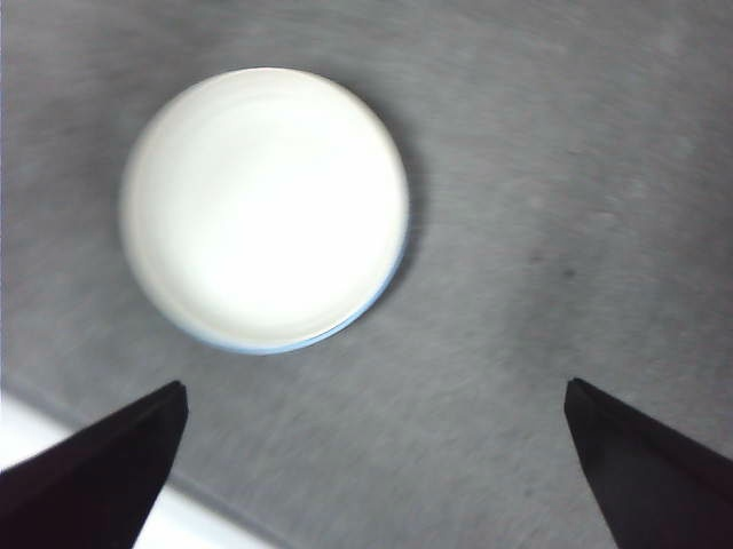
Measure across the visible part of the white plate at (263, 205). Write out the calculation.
True size: about 20.9 cm
Opposite edges: (264, 69), (264, 352)
Size in pixels = 352 - 69 = 283 px
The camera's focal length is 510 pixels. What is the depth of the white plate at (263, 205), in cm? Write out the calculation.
Depth = focal length * true size / size in pixels = 510 * 20.9 / 283 = 37.7 cm
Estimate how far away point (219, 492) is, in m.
0.371
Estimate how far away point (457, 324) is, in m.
0.363
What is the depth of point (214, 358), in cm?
39.0
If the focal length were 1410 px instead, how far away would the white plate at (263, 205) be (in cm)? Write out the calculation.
Depth = focal length * true size / size in pixels = 1410 * 20.9 / 283 = 104.1 cm
